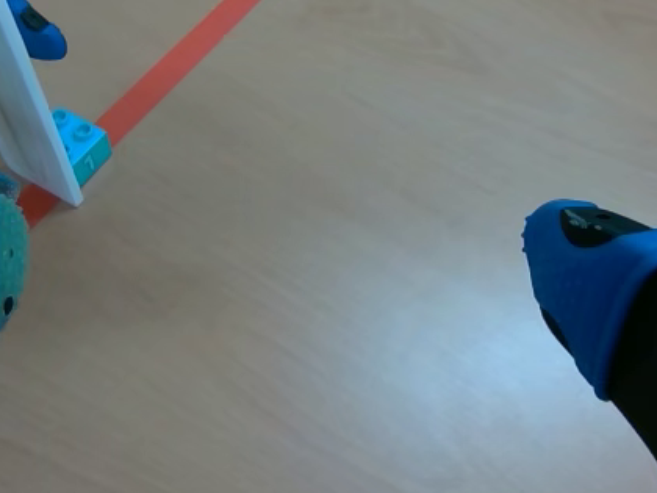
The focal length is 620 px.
Query: How far does the surface at <10, 232> lie from the point of view of this shot? A rough figure will do.
Result: 11cm
Query: What depth does the camera see the surface at <474, 352> at? A rough figure will do.
Result: 31cm
Query: How far off is the surface at <229, 443> from the surface at <10, 232>? A rough figure will do.
Result: 20cm
Query: I want to know how far the surface at <58, 338> is from the camera. A rough figure will do.
Result: 29cm
Query: Quick one: depth of the surface at <11, 490>? A rough figure will do.
Result: 26cm
Query: Assess if the surface at <229, 443> is at a larger distance from the camera than the surface at <631, 119>. (Y/N)
Result: N
Query: From the camera's point of view, is the surface at <576, 301> more than 20cm away? (Y/N)
Result: N
